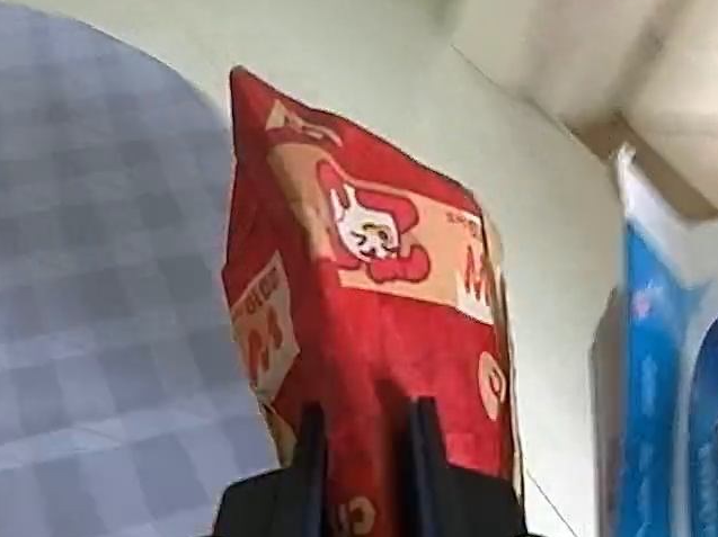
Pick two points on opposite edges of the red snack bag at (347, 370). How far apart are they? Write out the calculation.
True span ≈ 4.8 cm
Opposite edges: (260, 391), (507, 334)
Span in pixels = √((507 - 260)² + (391 - 334)²) = 253 px
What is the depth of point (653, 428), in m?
0.18
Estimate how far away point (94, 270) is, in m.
0.26
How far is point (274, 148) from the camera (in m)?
0.13
